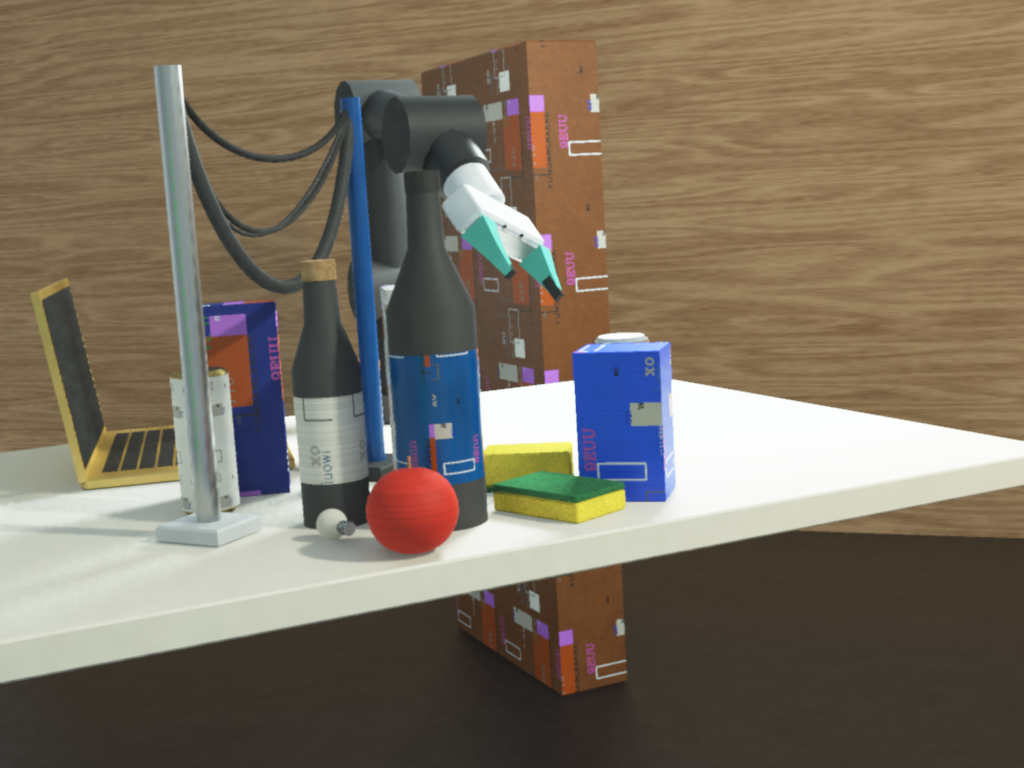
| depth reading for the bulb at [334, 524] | 110cm |
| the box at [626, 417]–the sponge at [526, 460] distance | 12cm |
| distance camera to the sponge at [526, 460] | 125cm |
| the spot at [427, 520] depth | 102cm |
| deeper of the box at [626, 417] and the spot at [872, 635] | The spot at [872, 635] |
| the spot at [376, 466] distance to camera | 134cm |
